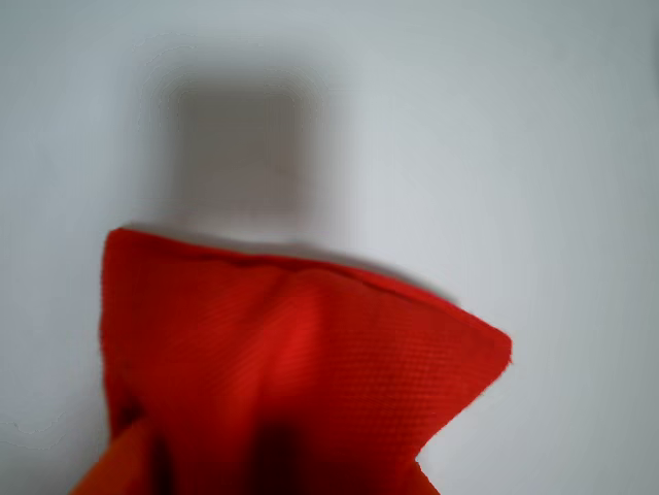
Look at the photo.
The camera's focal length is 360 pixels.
Input: Please tell me the depth of the point at (385,36) as seen from the camera. Report lengths in metres. Digits only.
Output: 0.143
Input: Find the real distance, not the image one, between the point at (89,113) and the point at (197,233). Report lengths in metres. Digits only.
Output: 0.058
Input: Estimate the camera's range to the point at (575,265). Report lengths in metres. Digits only.
Output: 0.159
Input: Can you tell how far the point at (191,238) is from the camera (metres)? Digits only.
Output: 0.139
